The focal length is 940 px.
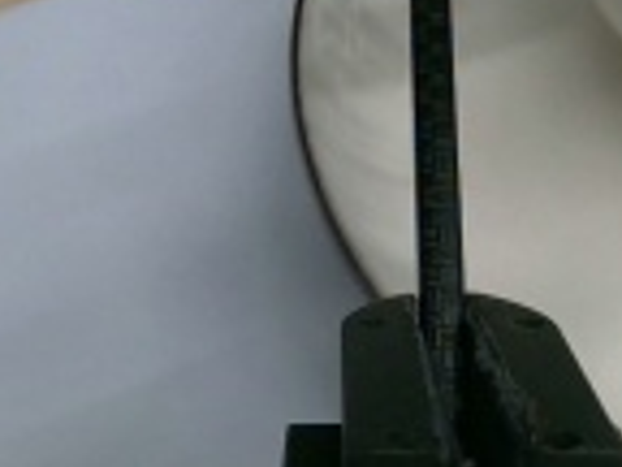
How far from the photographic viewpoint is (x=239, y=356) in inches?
6.65

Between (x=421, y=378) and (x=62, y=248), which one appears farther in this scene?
(x=62, y=248)

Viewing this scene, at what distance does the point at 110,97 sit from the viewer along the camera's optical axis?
200mm

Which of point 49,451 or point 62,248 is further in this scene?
point 62,248

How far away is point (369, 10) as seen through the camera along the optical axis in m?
0.181

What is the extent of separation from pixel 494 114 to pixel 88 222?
82 millimetres

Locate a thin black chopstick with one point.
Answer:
(429, 75)

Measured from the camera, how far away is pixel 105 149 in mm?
193

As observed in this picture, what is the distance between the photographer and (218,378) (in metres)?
0.167

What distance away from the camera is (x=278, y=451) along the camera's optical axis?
15.9cm

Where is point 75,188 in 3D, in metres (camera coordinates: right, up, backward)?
(-0.046, 0.009, -0.189)

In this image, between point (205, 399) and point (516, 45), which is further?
point (516, 45)

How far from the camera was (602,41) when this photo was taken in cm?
19.1

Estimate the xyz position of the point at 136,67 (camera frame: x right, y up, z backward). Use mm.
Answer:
(-36, 35, -203)

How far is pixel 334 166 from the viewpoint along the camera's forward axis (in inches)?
6.05

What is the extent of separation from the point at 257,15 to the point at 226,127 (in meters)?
0.030

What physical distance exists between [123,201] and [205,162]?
0.059ft
